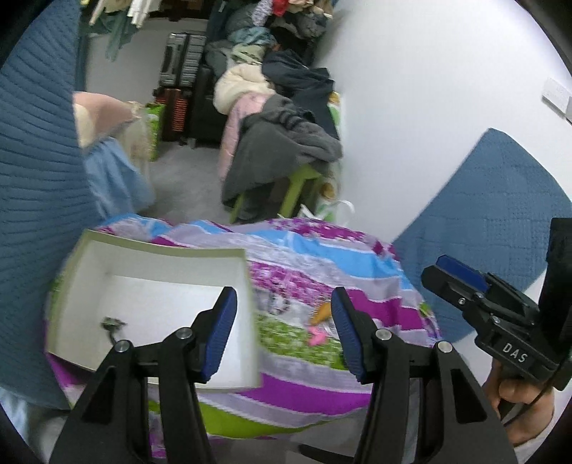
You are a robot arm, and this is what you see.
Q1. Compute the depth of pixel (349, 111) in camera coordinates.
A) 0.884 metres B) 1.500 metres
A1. A)

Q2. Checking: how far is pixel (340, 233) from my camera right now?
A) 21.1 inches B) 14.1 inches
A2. A)

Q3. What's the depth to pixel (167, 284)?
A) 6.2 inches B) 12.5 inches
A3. B)

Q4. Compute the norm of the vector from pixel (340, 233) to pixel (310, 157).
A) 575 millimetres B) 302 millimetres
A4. B)

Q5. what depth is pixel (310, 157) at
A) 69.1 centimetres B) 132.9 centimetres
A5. A)

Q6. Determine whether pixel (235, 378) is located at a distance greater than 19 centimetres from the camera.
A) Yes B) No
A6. A)

